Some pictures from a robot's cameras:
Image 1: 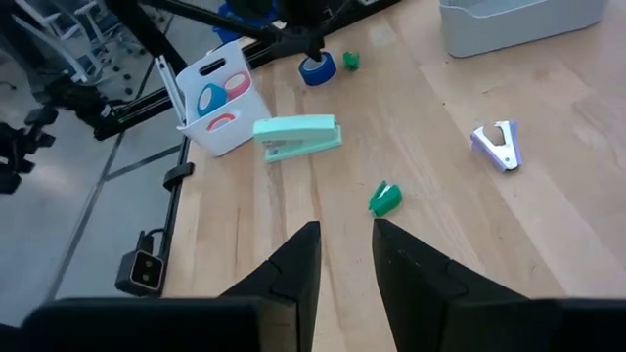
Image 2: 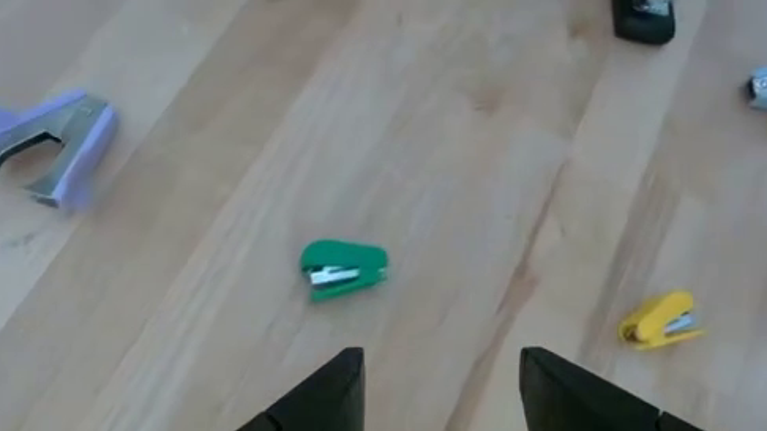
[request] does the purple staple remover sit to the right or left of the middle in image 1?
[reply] Right.
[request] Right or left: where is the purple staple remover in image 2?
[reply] Left.
